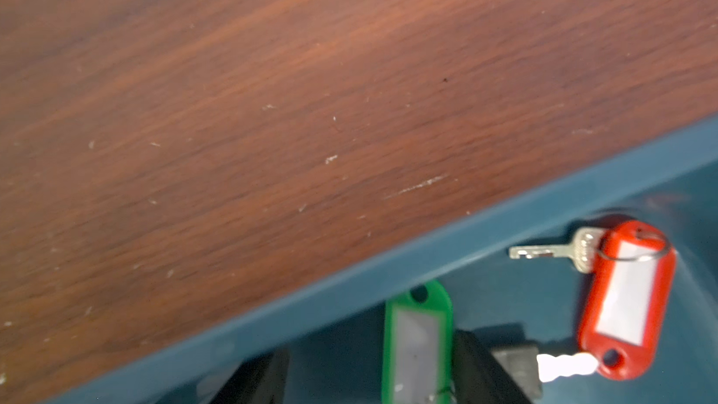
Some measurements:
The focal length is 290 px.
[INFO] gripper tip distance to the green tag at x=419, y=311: 20 millimetres
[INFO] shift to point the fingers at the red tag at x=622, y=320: right by 80 millimetres and up by 8 millimetres
